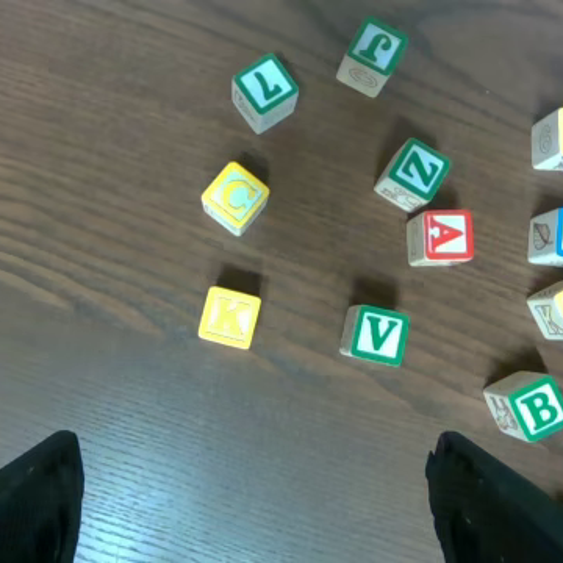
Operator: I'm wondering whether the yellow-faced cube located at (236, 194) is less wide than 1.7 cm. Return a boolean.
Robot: False
